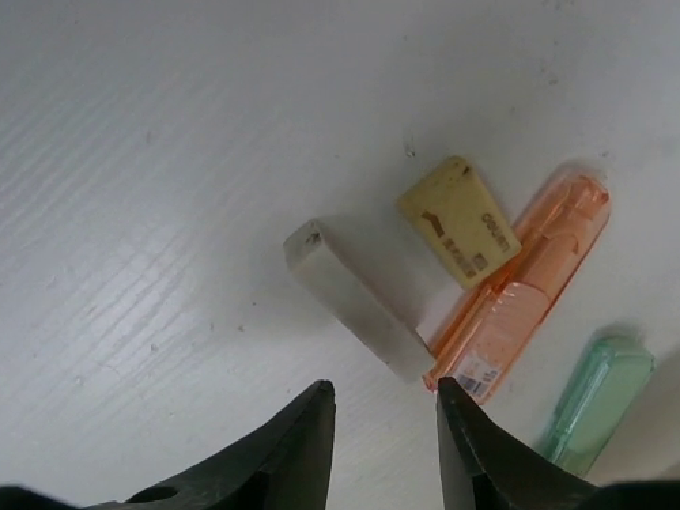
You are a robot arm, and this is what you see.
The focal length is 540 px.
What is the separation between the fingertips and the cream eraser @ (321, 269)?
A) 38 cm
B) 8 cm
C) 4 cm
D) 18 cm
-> C
